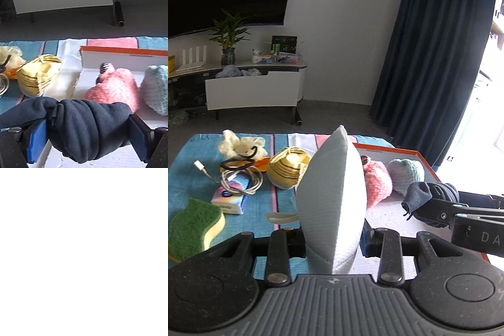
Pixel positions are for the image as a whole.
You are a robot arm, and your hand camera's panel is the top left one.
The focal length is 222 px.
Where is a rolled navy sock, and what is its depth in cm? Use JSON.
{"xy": [85, 129], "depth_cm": 12.5}
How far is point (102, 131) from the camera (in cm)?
12.4
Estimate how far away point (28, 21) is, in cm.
163.7
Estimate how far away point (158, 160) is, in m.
0.069
